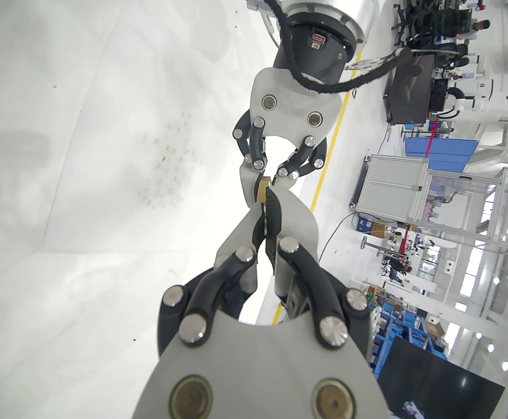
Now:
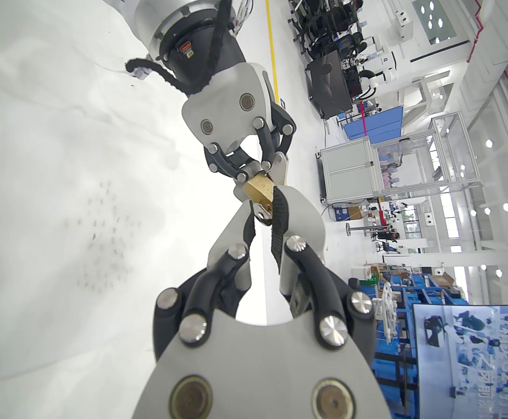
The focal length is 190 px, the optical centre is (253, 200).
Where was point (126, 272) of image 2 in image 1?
[177, 200]
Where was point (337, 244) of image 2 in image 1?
[347, 252]
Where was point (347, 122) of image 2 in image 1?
[412, 136]
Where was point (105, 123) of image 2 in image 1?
[202, 57]
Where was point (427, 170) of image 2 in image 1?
[472, 219]
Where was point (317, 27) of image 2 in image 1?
[423, 23]
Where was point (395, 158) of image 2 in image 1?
[446, 193]
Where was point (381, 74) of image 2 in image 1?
[472, 99]
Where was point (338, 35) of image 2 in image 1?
[441, 40]
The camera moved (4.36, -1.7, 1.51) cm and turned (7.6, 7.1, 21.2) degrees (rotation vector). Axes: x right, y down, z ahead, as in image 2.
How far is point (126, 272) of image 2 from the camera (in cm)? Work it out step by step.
Match in image 1: (177, 200)
Lens distortion: too large to triangulate
Depth by eye ≈ 26.2 cm
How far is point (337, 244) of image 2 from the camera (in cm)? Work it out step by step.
Match in image 1: (347, 252)
Lens distortion: small
Corrected for the turn = (347, 252) rotated by (-7.6, -7.1, -21.2) degrees = (339, 243)
Shift in x = 339 - 337 = 2 px, too small to triangulate
Depth by eye ≈ 338.1 cm
